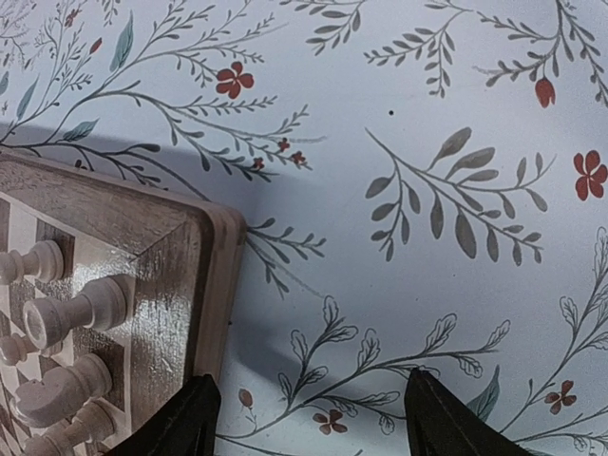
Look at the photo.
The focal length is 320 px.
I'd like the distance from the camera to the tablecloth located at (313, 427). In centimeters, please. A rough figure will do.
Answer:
The tablecloth located at (313, 427) sits about 10 cm away.
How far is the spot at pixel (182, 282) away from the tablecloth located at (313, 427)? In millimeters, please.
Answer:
I'd say 72 mm.
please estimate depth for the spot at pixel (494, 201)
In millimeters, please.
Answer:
The camera is 86 mm from the spot at pixel (494, 201).
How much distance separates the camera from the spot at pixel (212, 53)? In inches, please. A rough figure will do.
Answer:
4 in.
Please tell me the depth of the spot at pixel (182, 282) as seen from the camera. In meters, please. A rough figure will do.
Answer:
0.08 m.
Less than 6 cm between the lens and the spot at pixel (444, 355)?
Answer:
no
